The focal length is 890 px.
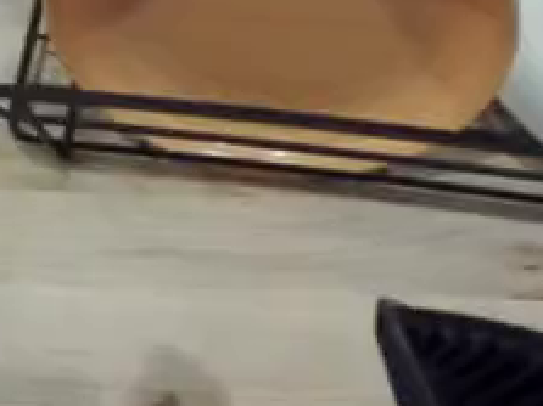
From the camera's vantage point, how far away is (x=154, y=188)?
42.2 centimetres

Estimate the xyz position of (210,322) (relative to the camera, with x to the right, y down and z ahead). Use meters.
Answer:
(-0.028, 0.054, 0.399)

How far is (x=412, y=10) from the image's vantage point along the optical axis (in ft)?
1.147

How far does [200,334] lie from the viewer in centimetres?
39.7

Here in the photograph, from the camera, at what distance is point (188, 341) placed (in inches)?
15.56

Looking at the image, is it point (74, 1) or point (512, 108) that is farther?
point (512, 108)

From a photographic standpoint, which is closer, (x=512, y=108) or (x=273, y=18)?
(x=273, y=18)

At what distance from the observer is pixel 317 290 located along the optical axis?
407mm

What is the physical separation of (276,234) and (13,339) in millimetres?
130

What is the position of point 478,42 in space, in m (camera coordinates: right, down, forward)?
(0.076, -0.059, 0.346)

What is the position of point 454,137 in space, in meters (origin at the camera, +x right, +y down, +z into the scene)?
(0.065, -0.024, 0.335)

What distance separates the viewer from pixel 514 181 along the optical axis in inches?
16.93

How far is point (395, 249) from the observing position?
416 mm

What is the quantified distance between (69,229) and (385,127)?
162 millimetres

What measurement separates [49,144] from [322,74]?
0.136 metres

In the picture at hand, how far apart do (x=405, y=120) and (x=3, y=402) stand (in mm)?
214

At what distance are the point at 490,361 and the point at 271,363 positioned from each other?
24.5 cm

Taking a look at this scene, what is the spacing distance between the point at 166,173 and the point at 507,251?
0.160 m

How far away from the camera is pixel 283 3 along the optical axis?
13.96 inches

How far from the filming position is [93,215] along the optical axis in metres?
0.415
